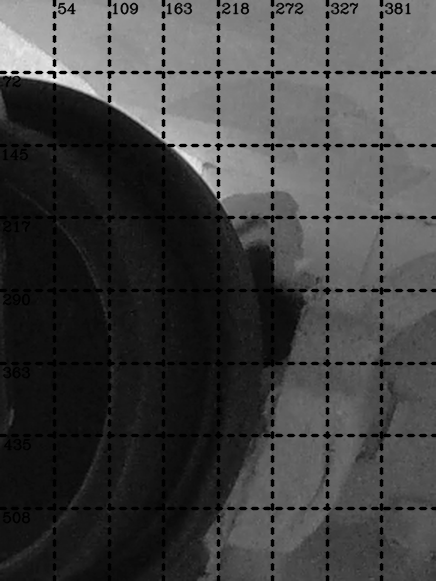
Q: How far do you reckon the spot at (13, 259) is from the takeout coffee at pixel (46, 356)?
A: 1.3 cm.
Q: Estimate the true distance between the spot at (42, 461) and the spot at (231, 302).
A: 3.2 cm.
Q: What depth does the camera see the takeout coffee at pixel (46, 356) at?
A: 7.6 cm.
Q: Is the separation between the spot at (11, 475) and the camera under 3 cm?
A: No.
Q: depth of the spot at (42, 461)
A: 7.4 cm.
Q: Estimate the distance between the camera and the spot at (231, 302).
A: 8.1 cm.
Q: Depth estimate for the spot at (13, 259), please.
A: 7.8 cm.
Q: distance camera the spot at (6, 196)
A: 7.7 cm.
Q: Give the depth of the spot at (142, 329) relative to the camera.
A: 7.0 cm.
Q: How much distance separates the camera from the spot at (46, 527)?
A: 7.1 cm.
